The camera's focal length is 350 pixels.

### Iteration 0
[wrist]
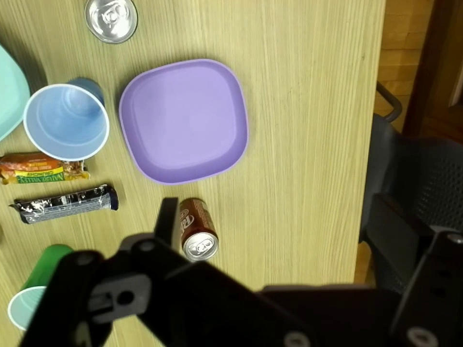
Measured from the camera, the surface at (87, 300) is nine centimetres away.
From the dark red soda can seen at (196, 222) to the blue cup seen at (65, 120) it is twenty-four centimetres.
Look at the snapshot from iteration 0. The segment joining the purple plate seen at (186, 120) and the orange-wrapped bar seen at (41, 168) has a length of twenty-two centimetres.

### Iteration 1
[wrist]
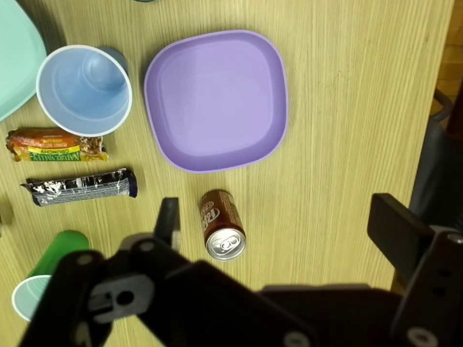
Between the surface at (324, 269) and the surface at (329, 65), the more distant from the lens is the surface at (324, 269).
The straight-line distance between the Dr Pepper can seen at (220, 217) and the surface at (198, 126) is thirteen centimetres.
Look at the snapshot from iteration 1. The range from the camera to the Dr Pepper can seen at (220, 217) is forty-nine centimetres.
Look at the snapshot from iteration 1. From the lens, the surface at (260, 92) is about forty-nine centimetres away.
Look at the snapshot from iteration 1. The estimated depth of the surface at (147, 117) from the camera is forty-eight centimetres.
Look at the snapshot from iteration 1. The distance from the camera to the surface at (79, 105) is thirty-nine centimetres.
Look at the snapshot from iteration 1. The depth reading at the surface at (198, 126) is fifty centimetres.
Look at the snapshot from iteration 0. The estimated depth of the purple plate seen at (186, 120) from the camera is fifty-four centimetres.
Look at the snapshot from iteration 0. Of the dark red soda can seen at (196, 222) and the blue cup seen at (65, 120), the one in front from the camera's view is the blue cup.
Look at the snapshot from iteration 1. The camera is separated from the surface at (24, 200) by fifty-one centimetres.
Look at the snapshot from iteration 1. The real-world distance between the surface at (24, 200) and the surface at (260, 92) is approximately thirty-eight centimetres.
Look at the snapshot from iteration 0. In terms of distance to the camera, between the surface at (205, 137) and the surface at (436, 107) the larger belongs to the surface at (436, 107).
